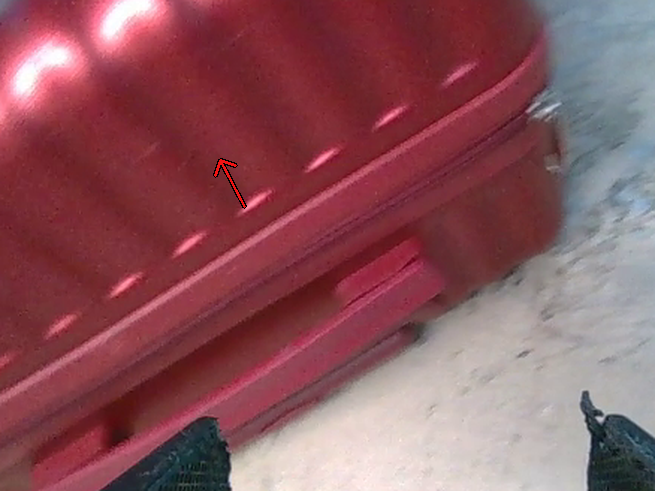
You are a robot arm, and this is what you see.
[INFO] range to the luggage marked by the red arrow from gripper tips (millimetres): 146
